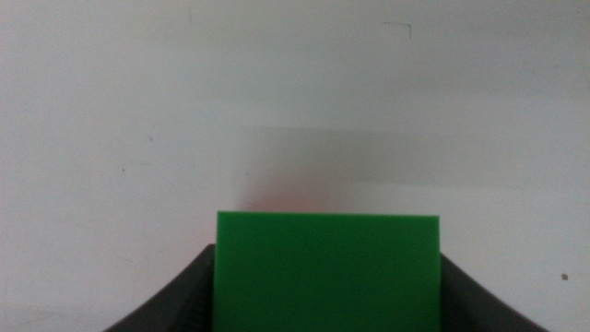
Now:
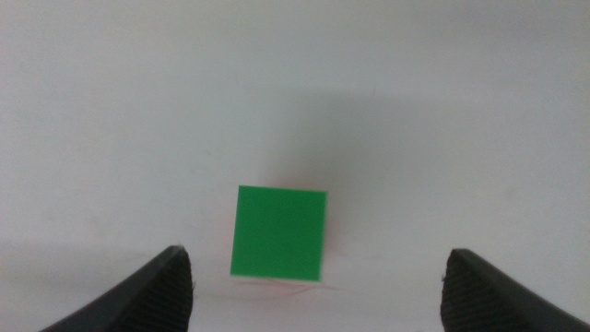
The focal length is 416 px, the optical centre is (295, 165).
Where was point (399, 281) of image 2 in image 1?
hidden
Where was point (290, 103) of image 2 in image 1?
[274, 40]
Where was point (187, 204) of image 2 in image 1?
[113, 224]
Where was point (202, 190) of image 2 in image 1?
[136, 199]
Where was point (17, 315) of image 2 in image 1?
out of view
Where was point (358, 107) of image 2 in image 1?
[384, 40]
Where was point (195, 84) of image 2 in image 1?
[105, 14]
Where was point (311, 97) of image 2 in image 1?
[306, 27]
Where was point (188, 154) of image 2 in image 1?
[105, 139]
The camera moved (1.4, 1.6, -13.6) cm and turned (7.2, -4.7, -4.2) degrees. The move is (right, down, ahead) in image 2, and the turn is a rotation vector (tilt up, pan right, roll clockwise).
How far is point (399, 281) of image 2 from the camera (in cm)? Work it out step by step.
Same point in image 1: hidden, so can't triangulate
Depth ~ 32.5 cm
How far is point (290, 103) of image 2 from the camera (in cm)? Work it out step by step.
Same point in image 1: (274, 40)
Lens distortion: small
With the camera's turn undone = (274, 40) rotated by (-7.2, 4.7, 4.2) degrees = (315, 95)
Parallax in x = 315 - 290 = 25 px
Pixels from centre = 315 - 295 = 20 px
Depth = (focal length * move right - pixels from centre * move ahead) / parallax = (416 * 1.4 - 20 * (-13.6)) / 25 = (582.4 - (-272)) / 25 = 854.4 / 25 = 34.2 cm
